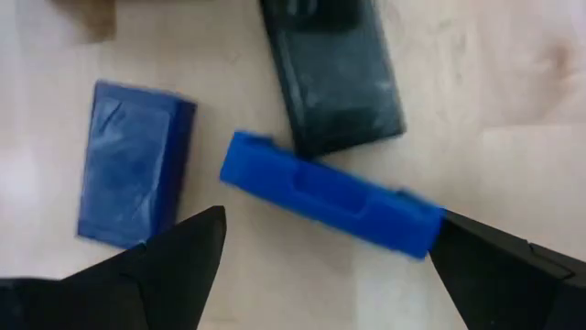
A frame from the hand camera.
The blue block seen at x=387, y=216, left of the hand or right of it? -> I'm going with right.
